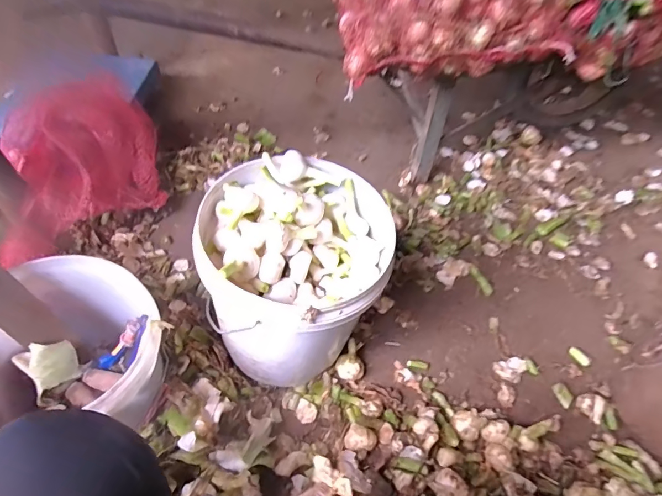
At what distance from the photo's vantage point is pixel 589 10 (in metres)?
0.71

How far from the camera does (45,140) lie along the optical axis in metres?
0.80

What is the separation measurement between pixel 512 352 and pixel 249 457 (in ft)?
1.70

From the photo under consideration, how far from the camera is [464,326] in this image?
84.7 cm

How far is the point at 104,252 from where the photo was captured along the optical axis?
0.82 meters

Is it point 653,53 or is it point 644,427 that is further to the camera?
point 653,53

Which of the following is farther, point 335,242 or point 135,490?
point 335,242

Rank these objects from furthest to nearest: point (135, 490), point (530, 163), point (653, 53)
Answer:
point (530, 163)
point (653, 53)
point (135, 490)

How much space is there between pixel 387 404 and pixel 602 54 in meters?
0.73

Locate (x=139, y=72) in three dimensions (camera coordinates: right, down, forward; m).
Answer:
(-0.508, -0.467, 1.128)

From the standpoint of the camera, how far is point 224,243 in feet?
1.86

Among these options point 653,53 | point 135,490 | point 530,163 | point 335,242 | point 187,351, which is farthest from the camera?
point 530,163

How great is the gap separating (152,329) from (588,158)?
1.23 m

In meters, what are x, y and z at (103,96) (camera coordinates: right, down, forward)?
(-0.428, -0.285, 0.797)

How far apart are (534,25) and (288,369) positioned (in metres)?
0.69

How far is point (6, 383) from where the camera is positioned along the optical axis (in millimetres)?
589

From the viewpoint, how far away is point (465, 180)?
1.11 metres

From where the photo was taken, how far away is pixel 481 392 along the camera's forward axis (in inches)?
30.13

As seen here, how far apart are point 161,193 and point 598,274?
976 millimetres

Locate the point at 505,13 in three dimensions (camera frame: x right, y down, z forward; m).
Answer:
(0.279, -0.375, 0.680)

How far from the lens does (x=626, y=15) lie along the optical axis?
0.72m

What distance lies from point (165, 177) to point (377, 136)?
56.2 cm

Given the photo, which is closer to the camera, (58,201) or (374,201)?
(374,201)
